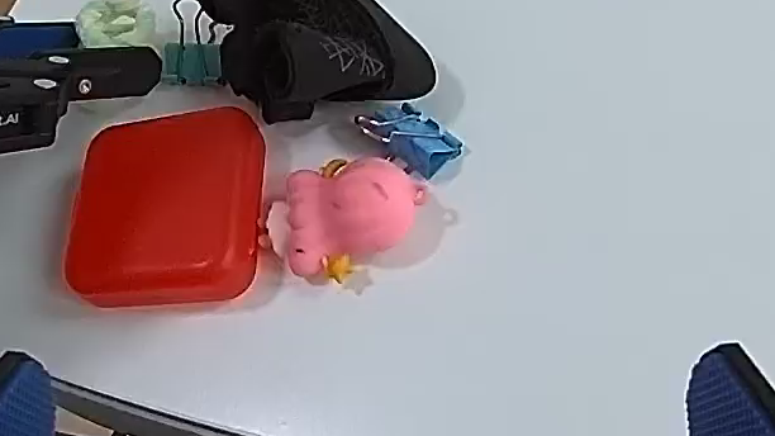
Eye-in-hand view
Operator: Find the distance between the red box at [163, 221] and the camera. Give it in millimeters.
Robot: The red box at [163, 221] sits about 231 mm away.
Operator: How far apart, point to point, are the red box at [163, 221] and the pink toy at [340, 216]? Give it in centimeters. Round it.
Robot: Best guess: 6 cm.
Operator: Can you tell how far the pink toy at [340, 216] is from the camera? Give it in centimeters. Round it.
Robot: I'd say 22 cm.
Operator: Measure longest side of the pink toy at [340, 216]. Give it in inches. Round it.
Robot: About 2 in.
